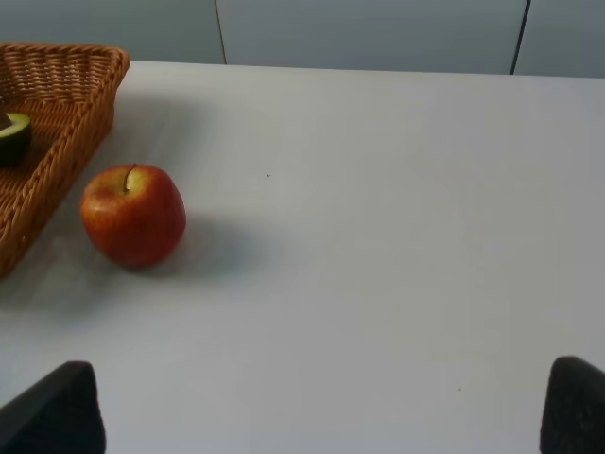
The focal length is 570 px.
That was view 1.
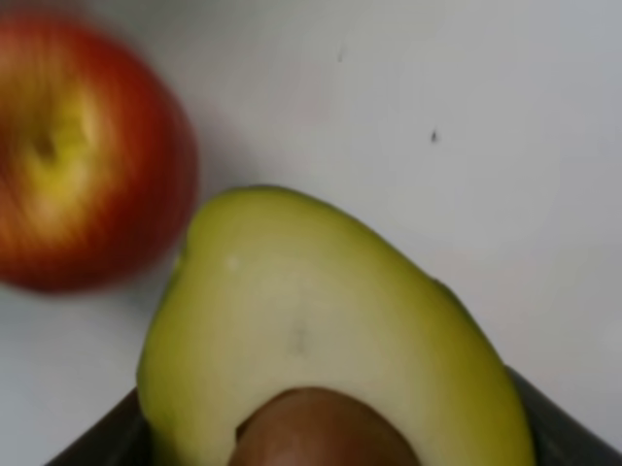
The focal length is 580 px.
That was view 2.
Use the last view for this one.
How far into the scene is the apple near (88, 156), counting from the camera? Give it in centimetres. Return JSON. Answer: {"answer_cm": 16.1}
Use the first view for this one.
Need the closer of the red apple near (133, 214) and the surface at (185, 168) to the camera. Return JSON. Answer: {"answer": "red apple near (133, 214)"}
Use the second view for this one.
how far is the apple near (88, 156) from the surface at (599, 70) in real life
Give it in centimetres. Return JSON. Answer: {"answer_cm": 20.2}
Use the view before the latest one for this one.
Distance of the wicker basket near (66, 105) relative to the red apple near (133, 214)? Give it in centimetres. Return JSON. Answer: {"answer_cm": 25.3}
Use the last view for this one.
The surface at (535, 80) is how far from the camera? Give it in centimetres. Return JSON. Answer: {"answer_cm": 24.1}
